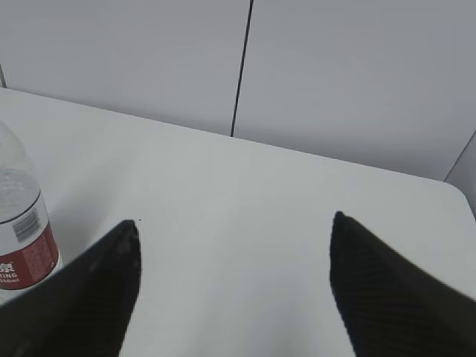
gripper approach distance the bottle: 6.4 inches.
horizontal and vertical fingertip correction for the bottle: 6.9 inches left, then 5.2 inches down.
